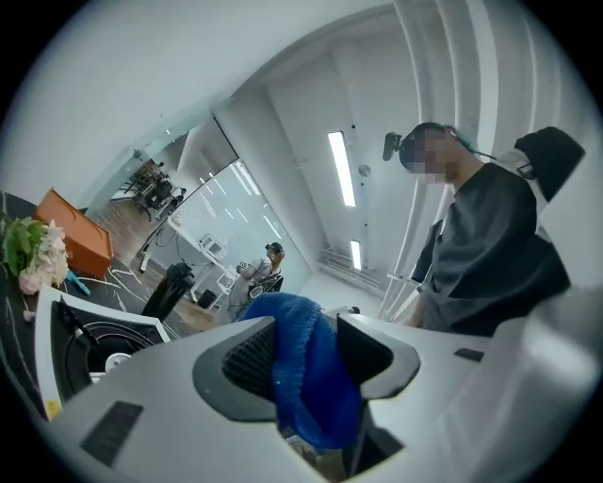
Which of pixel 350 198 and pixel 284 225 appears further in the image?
pixel 284 225

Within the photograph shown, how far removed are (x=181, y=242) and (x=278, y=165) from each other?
2.292 m

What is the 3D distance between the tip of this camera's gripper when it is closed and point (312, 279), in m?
4.822

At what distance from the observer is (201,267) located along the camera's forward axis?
6.786 ft

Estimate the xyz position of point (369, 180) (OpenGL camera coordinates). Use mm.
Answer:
(1159, 1103, -2247)

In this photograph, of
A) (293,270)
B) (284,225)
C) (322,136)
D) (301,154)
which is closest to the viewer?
(322,136)

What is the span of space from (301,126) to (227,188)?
1.777 m

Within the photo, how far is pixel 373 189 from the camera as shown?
2316mm

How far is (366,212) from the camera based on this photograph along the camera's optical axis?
2.806 m

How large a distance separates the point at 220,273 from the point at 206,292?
17.46 inches

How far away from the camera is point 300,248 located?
13.219ft

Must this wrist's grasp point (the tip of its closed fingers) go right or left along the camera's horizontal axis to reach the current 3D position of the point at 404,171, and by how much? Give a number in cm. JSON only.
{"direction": "right", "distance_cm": 151.8}

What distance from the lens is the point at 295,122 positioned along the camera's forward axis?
2.176 metres

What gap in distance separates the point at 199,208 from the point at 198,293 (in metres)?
1.522

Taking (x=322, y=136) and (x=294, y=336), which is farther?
(x=322, y=136)

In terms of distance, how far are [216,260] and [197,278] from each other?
477mm

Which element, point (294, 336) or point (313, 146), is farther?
point (313, 146)

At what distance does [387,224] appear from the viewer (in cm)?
265.2

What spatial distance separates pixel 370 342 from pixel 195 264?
2605 millimetres

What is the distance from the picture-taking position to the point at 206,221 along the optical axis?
2256 millimetres

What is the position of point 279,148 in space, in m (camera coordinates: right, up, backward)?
(-0.500, 1.949, -2.583)

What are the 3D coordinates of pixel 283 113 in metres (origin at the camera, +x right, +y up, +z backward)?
(-0.394, 2.484, -2.147)

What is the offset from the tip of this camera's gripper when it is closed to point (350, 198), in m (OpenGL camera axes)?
(0.734, 0.773, -2.053)

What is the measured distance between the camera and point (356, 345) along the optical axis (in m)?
0.081

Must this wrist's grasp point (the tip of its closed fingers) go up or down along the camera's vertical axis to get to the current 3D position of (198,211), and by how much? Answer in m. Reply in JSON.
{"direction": "up", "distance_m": 0.603}

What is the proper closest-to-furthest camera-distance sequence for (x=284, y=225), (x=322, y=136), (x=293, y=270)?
(x=322, y=136), (x=284, y=225), (x=293, y=270)

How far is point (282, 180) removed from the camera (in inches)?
115.28
